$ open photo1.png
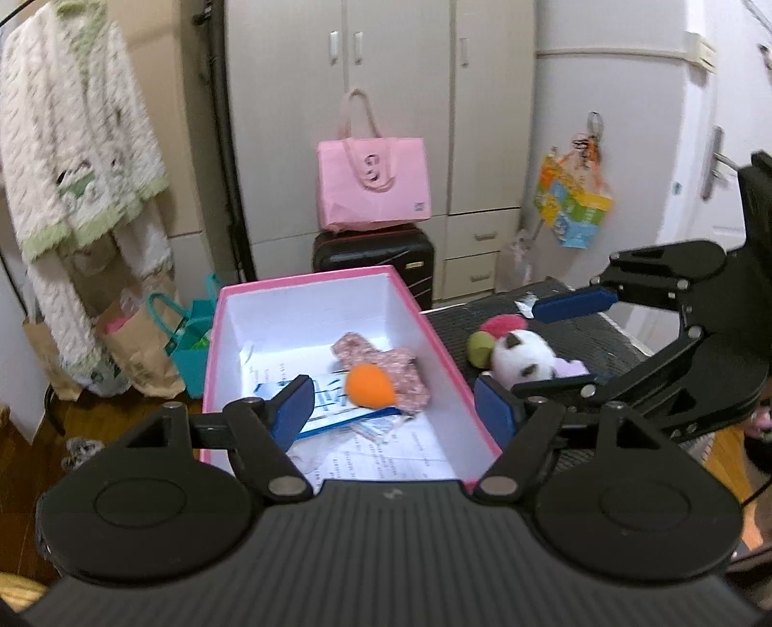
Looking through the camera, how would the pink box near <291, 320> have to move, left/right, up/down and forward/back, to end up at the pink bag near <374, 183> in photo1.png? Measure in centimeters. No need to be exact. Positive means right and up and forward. 8, 35, 57
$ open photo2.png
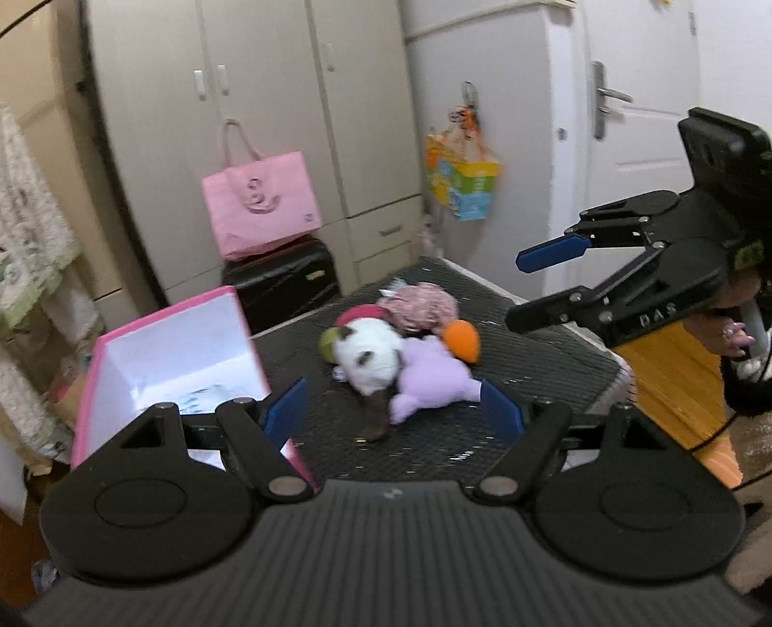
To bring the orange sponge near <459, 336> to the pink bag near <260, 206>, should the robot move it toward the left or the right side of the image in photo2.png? left
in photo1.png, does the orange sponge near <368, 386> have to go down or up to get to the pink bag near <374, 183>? up
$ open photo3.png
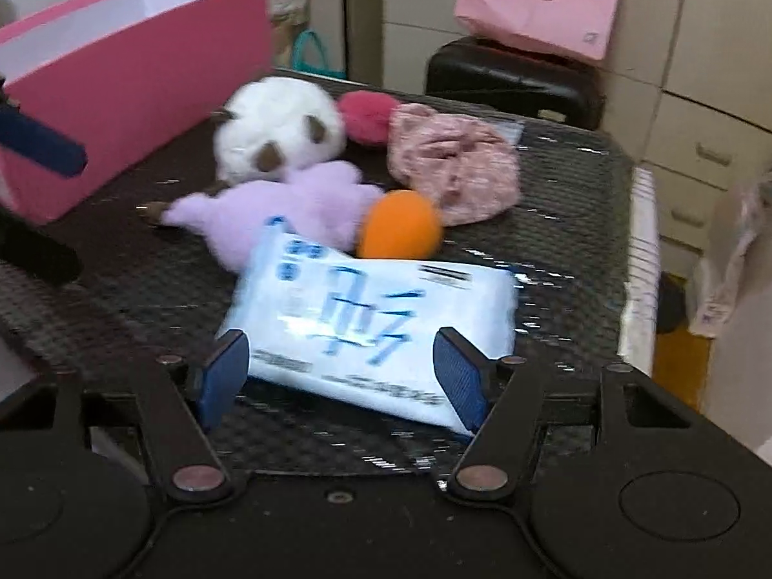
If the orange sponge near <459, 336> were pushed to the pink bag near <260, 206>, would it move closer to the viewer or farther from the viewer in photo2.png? farther
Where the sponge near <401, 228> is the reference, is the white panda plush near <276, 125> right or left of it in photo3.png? left
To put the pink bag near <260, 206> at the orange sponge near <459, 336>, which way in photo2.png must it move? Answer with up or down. down
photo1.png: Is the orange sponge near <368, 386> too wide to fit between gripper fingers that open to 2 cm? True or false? true
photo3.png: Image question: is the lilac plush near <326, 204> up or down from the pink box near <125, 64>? down
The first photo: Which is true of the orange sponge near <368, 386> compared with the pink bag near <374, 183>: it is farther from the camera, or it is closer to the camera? closer
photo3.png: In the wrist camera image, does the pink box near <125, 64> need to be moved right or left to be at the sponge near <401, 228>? right
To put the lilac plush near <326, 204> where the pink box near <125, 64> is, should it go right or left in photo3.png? left
